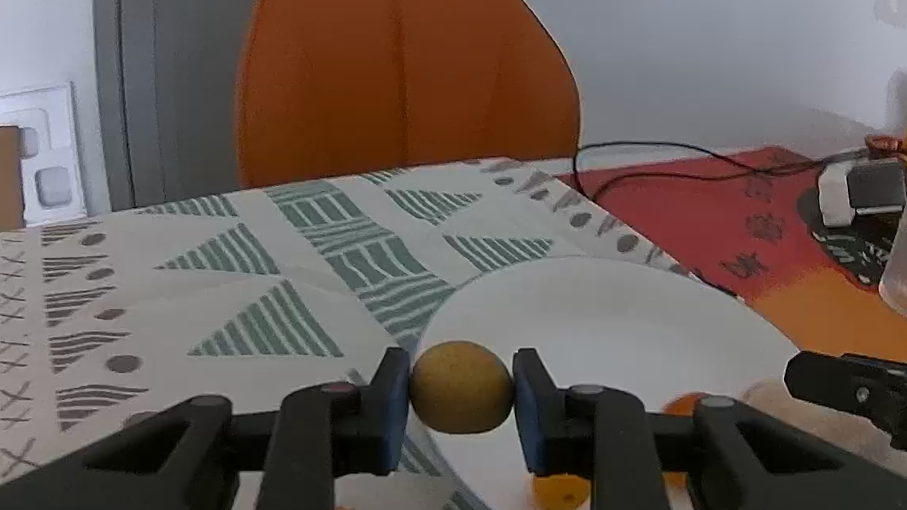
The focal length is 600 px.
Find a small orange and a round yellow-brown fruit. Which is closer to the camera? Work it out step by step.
Small orange: pixel (556, 493), depth: about 21.0 cm
Round yellow-brown fruit: pixel (459, 389), depth: about 12.8 cm
Compare the depths: 12.8 < 21.0
Closer to the camera: round yellow-brown fruit
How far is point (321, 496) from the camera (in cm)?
6.8
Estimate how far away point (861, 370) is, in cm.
16.3
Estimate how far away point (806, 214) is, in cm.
56.8
